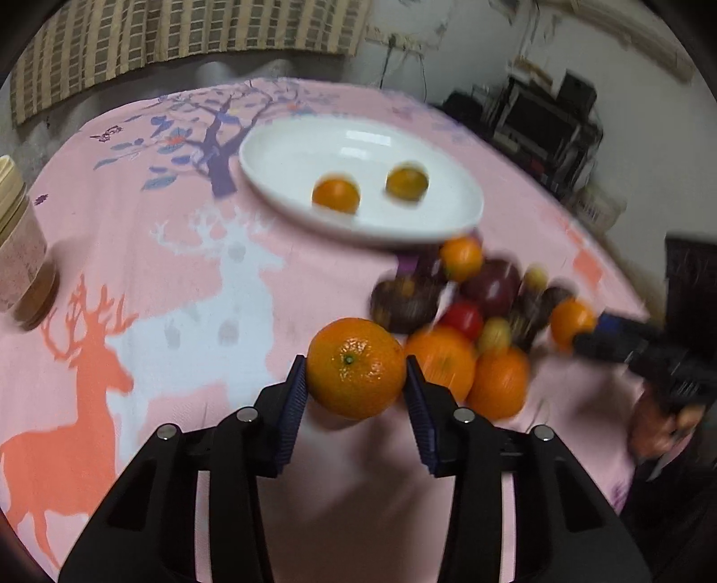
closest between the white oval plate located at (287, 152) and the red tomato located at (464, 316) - The red tomato
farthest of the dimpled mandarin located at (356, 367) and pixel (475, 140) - Pixel (475, 140)
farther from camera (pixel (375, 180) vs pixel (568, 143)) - Pixel (568, 143)
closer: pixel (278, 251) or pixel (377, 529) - Pixel (377, 529)
